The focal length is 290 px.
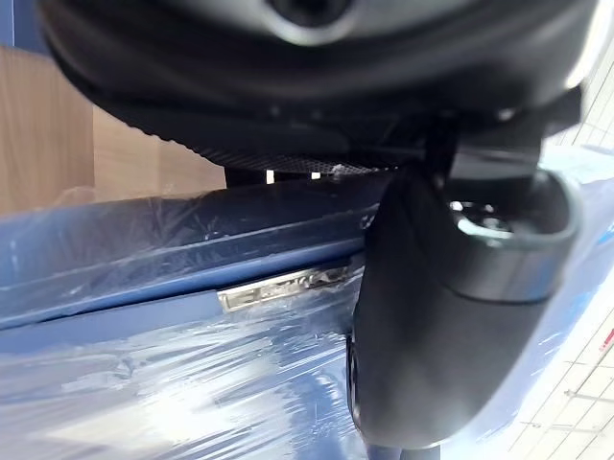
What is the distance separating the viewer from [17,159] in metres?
0.445

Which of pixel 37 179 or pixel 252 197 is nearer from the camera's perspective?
pixel 252 197

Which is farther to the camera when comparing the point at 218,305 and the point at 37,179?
the point at 37,179

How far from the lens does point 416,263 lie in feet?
0.159

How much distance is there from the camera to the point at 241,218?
0.224 feet

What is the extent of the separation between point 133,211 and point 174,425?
0.069m

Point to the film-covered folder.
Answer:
(144,384)

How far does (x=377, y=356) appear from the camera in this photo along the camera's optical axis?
2.44 inches

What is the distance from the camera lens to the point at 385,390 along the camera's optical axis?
65 mm

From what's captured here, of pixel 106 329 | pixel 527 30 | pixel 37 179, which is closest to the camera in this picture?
pixel 527 30

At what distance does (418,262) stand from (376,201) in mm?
33

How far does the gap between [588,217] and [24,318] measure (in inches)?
6.07

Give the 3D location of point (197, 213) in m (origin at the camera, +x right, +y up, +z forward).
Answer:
(-0.028, 0.007, 0.066)

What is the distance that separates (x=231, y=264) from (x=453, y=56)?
0.174 ft

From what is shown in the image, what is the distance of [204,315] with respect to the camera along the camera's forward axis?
65 millimetres

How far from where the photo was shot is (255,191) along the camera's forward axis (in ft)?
0.245

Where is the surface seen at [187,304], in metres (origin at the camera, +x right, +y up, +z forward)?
(-0.028, -0.013, 0.062)

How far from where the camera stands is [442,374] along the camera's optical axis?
55mm
